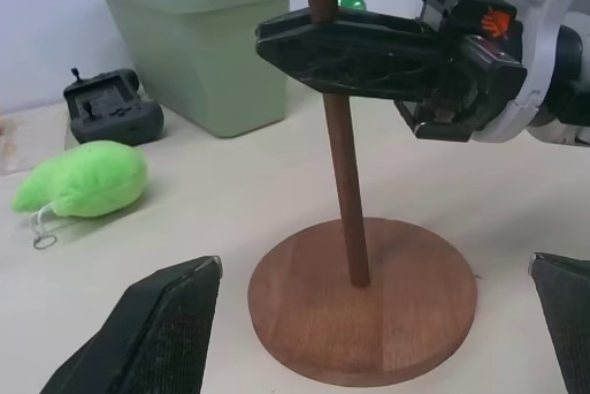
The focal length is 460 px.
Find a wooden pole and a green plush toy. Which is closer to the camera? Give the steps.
Wooden pole: at (343, 159), depth ≈ 21.5 cm
Green plush toy: at (83, 177), depth ≈ 34.5 cm
Comparison: 21.5 < 34.5
Answer: wooden pole
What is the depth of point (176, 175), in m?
0.428
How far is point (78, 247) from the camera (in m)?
0.342
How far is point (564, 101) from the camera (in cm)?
19.3
